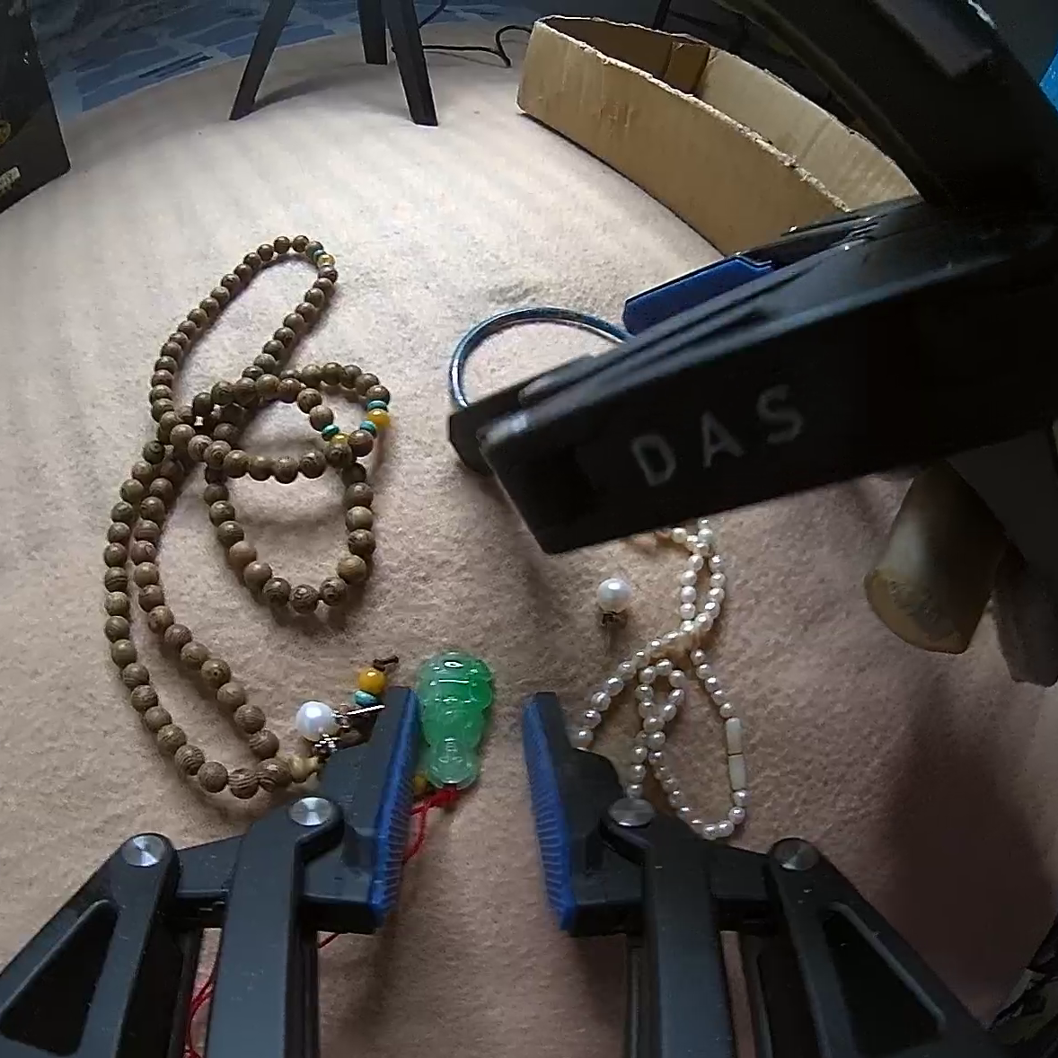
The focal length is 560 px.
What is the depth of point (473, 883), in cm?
10.8
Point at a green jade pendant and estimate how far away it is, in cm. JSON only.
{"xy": [452, 687], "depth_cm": 12.1}
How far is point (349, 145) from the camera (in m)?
0.21
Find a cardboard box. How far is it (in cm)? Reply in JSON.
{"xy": [741, 155], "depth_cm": 15.0}
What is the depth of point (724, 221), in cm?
18.5
